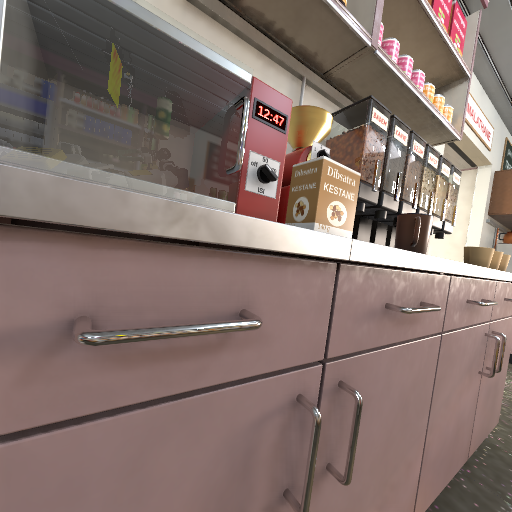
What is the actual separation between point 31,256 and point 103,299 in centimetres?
6.0

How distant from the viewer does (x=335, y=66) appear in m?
1.058

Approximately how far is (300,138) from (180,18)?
0.539 metres

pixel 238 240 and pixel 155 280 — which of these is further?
pixel 238 240

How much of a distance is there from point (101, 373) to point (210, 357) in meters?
0.105

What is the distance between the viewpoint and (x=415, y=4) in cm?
112.3

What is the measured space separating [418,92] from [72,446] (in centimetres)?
162.8

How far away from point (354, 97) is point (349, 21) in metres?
0.439

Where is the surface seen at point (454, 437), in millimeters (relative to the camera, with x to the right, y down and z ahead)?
(692, 632, 848)

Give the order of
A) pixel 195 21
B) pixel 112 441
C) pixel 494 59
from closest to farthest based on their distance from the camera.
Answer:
1. pixel 112 441
2. pixel 195 21
3. pixel 494 59

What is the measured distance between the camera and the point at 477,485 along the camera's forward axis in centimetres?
99.5

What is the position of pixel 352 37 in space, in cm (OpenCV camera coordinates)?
(36.2, -81.9, 91.2)

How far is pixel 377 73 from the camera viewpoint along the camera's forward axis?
106.9 cm

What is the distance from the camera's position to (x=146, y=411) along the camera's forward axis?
243 millimetres

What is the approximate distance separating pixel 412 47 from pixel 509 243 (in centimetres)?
256.2

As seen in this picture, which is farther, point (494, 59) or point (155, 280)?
point (494, 59)

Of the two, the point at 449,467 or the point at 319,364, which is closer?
the point at 319,364

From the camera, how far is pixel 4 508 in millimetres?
189

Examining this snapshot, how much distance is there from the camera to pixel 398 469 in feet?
1.985

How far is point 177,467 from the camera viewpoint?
0.878 feet

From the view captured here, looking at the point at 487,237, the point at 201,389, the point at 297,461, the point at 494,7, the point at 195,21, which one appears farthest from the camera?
the point at 487,237

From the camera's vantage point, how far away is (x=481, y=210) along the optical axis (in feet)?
8.969

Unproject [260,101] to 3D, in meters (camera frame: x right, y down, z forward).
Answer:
(0.009, -0.308, 0.486)
